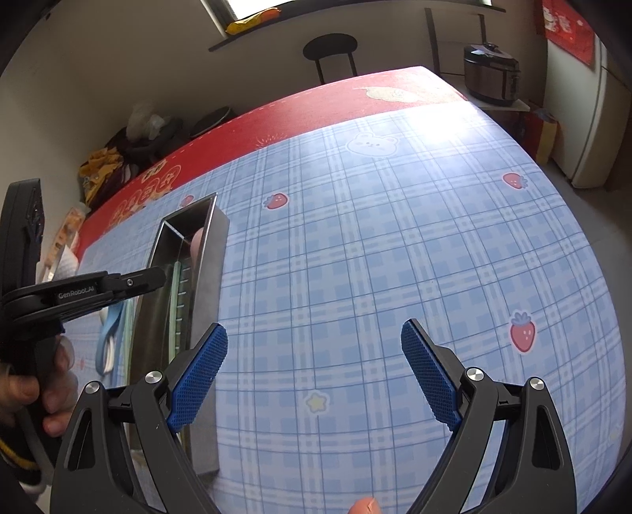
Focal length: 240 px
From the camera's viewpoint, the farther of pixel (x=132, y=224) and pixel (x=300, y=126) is pixel (x=132, y=224).
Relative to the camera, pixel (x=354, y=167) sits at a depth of 10.0 inches.
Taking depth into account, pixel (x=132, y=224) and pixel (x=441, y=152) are 21.5 inches apart.
